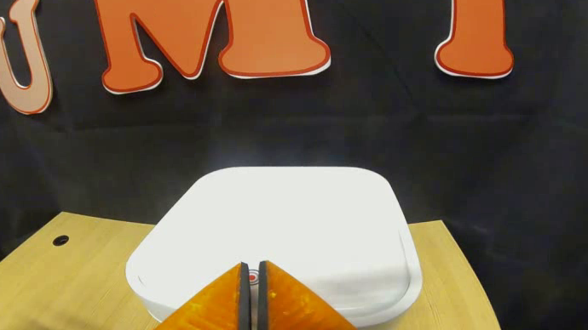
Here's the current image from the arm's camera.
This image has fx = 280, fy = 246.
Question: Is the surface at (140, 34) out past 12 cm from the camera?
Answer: yes

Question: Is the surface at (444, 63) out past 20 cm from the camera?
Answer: yes

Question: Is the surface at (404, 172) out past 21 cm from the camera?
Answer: yes

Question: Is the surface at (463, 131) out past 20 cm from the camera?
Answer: yes

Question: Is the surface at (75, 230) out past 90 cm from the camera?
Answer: no

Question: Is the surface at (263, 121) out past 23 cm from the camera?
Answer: yes

